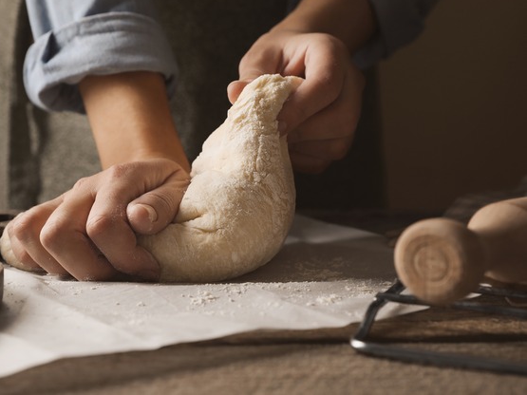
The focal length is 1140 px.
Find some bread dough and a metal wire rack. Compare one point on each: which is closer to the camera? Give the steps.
Bread dough: pixel (228, 195), depth ≈ 104.9 cm
Metal wire rack: pixel (435, 356), depth ≈ 81.1 cm
Compare the depths: 81.1 < 104.9
Answer: metal wire rack
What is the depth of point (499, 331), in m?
0.882
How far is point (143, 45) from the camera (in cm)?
123.9
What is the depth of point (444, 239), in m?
0.797
